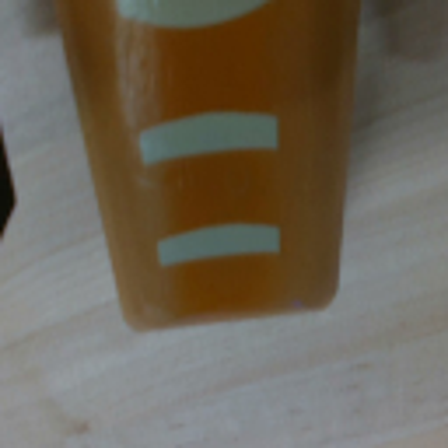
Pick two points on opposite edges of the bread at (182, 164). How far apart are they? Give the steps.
True size ~ 4.8 cm
Edges: (89, 164), (344, 164)
Size in pixels = 344 - 89 = 255 px
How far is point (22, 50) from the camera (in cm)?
8.5
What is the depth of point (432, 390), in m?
0.137
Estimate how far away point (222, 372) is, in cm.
13.0
